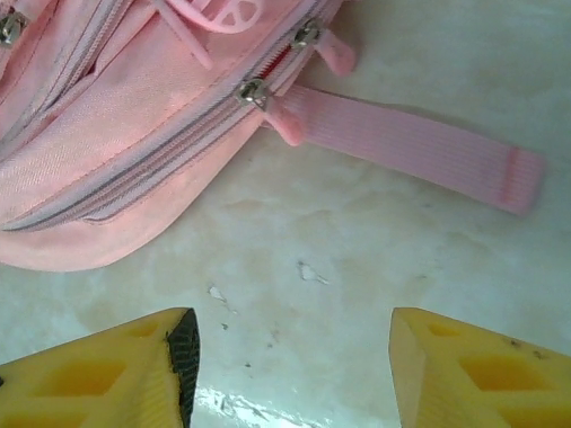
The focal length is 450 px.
- real length of the strap at pixel (414, 145)? Answer in centimetres.
- ~11.9 cm
- At what distance from the camera does the strap at pixel (414, 145) appear? Answer in centimetres.
- ~20.1 cm
- I'm about to grab the strap at pixel (414, 145). How wide is it? Answer in centimetres.
- ~2.6 cm
